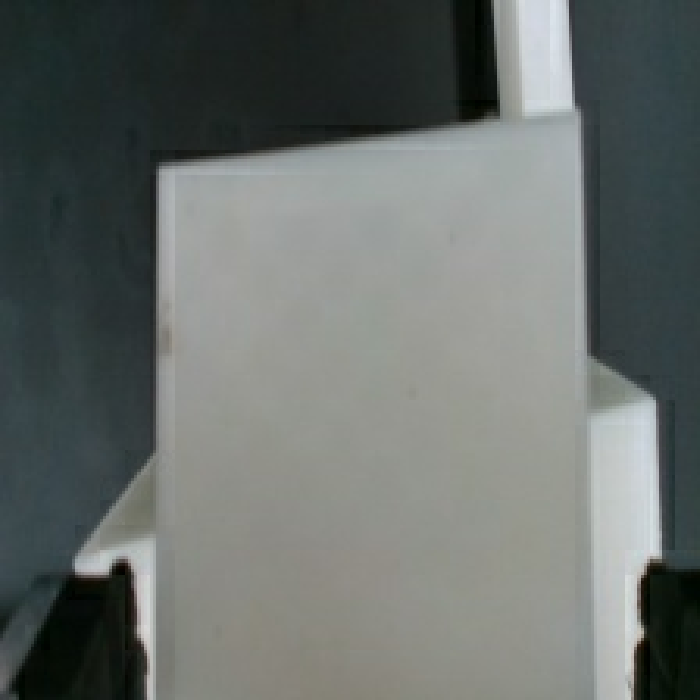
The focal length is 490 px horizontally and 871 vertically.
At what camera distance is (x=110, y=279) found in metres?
0.230

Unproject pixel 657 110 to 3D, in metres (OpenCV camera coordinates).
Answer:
(0.139, -0.060, 0.228)

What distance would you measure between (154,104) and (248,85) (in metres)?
0.043

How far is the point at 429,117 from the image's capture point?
22.6 centimetres

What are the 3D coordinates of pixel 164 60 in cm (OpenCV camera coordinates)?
(-8.6, -7.2, 22.3)

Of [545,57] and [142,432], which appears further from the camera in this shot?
[142,432]

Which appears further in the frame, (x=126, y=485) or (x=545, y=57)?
(x=126, y=485)

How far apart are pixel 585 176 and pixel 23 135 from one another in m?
0.258

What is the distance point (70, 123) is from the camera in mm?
225

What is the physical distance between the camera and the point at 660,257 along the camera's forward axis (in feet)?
0.763

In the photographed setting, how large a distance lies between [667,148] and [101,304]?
26.6 centimetres

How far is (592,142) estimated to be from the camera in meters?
0.228

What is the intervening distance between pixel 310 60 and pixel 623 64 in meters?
0.142

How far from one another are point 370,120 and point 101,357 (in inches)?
5.53

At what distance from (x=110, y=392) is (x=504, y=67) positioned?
0.197 meters

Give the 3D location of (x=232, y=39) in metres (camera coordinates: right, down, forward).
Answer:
(-0.055, -0.077, 0.223)

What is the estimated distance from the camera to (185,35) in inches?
8.75

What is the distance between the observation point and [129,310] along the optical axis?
0.231 m

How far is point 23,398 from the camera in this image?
0.235 meters

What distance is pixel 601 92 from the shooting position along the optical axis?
0.743 feet
